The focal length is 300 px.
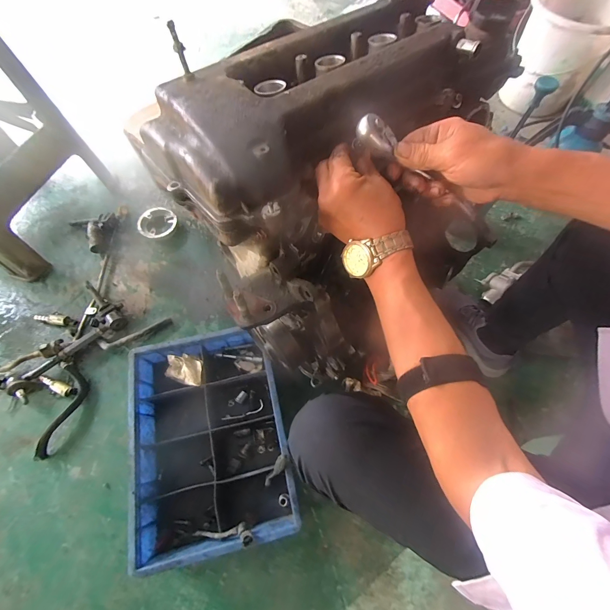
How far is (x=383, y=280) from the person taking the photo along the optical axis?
30.0 cm

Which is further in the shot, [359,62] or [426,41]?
[426,41]

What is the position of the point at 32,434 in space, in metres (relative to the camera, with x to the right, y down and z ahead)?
(-0.635, 0.302, 0.701)

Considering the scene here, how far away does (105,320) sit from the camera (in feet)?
2.602

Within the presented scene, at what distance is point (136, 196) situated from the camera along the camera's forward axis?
105.3cm

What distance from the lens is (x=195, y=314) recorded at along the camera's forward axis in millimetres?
851

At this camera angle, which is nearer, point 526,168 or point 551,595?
point 551,595

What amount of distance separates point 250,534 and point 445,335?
0.537 metres

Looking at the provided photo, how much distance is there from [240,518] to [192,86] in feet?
2.405

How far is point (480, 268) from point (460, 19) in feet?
3.868

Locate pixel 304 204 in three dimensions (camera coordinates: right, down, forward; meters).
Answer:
(0.000, -0.103, 0.308)

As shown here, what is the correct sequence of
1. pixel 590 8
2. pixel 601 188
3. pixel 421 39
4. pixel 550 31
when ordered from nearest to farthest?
1. pixel 601 188
2. pixel 421 39
3. pixel 550 31
4. pixel 590 8

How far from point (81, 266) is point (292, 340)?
791 mm

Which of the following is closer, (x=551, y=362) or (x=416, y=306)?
(x=416, y=306)

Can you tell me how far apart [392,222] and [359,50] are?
0.253 m

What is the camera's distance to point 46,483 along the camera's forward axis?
25.81 inches

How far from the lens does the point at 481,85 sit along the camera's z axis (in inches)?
16.84

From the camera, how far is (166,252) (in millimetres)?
921

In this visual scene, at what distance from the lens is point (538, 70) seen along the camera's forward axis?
105.7cm

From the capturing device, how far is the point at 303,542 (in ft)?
2.032

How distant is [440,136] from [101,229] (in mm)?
969

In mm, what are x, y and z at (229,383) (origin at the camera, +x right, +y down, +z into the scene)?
(-186, 192, 737)

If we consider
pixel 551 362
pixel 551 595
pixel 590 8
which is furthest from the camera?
pixel 590 8
